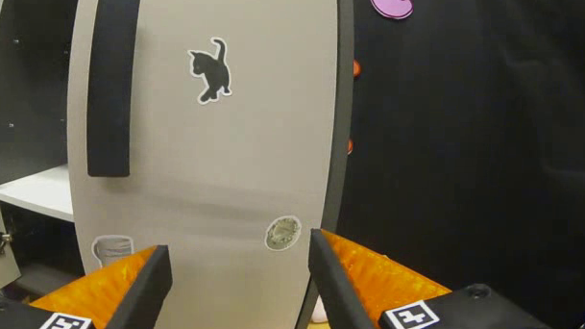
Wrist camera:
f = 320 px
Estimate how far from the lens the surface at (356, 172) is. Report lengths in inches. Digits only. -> 37.8
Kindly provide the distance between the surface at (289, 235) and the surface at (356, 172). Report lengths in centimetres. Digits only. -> 63.0
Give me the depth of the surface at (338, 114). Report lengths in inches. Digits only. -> 13.8
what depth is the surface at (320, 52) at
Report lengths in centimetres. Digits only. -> 31.8
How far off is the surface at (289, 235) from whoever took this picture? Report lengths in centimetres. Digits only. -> 36.9
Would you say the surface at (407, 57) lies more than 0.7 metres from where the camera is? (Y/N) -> Y
